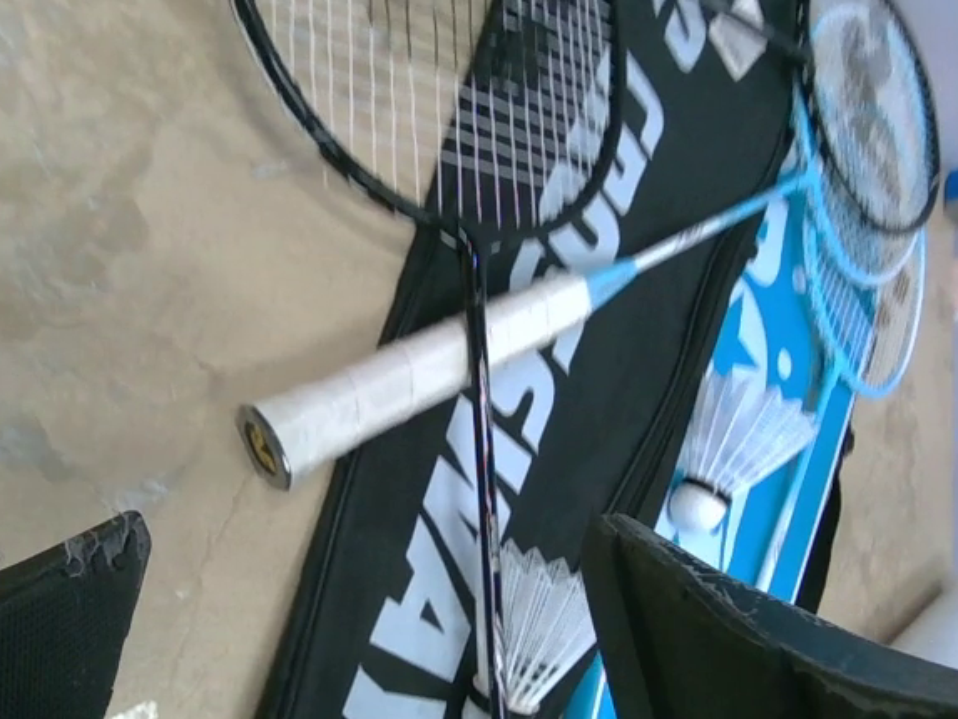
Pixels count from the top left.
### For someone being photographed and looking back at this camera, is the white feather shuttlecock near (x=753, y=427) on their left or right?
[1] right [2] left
2

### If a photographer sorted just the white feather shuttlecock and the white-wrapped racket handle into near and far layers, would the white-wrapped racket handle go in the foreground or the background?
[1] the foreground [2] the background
1

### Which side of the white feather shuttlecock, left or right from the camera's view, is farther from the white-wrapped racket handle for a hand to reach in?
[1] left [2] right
2

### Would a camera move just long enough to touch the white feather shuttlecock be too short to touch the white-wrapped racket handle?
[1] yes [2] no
2

